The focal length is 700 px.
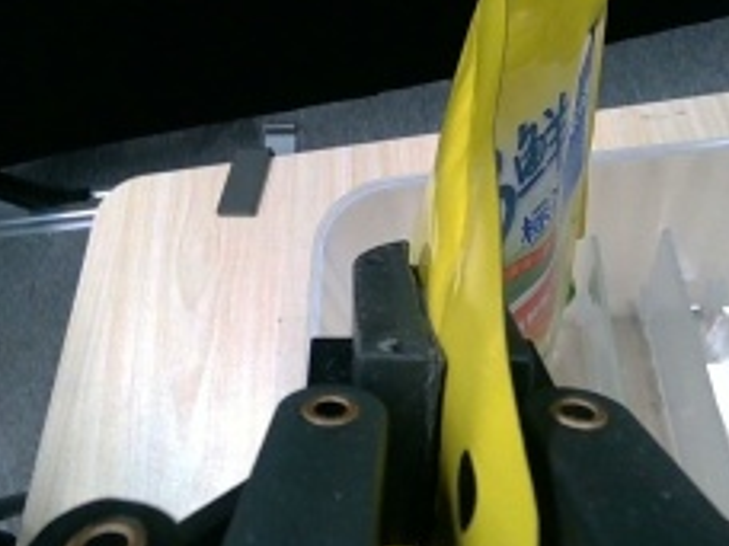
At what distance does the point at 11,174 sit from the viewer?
1196 millimetres

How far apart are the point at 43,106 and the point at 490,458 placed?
1.082m

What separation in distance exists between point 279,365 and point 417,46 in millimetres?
736

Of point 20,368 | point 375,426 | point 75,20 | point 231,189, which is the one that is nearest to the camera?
point 375,426

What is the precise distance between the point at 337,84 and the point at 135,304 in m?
0.720

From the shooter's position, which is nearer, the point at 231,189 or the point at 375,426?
the point at 375,426

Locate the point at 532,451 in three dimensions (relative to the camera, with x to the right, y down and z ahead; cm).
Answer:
(1.6, 1.7, 6.8)

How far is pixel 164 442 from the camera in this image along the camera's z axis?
29.9 cm

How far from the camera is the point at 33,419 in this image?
1049 millimetres

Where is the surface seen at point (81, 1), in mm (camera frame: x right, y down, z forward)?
(-356, -342, 847)

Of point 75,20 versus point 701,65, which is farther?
point 701,65

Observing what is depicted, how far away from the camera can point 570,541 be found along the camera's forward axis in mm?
59

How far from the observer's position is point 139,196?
14.90 inches

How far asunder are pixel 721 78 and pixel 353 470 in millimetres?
1245

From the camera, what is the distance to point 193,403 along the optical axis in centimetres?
30.7

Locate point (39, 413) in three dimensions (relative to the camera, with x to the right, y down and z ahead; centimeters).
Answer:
(-49.5, 21.4, 105.1)

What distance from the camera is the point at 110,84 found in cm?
96.5

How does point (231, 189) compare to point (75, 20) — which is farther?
point (75, 20)

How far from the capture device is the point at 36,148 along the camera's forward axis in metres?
1.075

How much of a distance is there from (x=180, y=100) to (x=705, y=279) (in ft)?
2.845

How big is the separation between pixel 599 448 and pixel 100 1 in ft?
3.054

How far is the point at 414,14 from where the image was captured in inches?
35.40

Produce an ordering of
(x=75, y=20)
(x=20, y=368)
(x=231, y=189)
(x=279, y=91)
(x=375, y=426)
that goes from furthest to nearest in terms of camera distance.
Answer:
(x=20, y=368) → (x=279, y=91) → (x=75, y=20) → (x=231, y=189) → (x=375, y=426)
